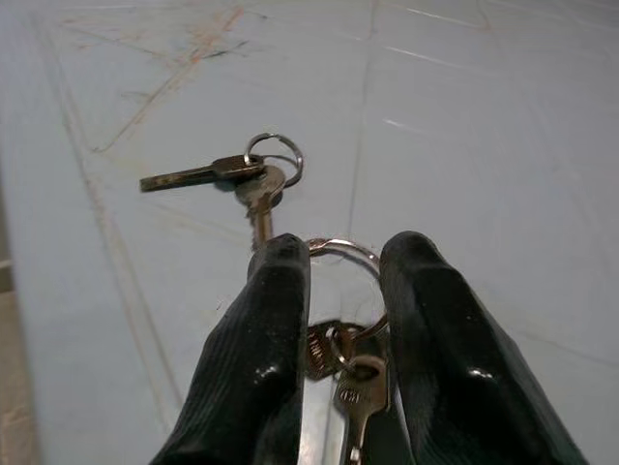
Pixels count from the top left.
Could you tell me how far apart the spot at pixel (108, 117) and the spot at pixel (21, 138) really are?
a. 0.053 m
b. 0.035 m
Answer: b
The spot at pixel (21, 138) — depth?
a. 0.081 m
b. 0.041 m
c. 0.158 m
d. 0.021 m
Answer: c
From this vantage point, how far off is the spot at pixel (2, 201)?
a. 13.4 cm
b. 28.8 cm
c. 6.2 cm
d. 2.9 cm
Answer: a
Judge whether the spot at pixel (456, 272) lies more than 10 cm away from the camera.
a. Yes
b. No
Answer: b
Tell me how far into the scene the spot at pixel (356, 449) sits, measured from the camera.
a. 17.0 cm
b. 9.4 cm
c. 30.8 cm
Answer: b
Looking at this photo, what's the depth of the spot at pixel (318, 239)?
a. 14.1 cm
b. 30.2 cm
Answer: a
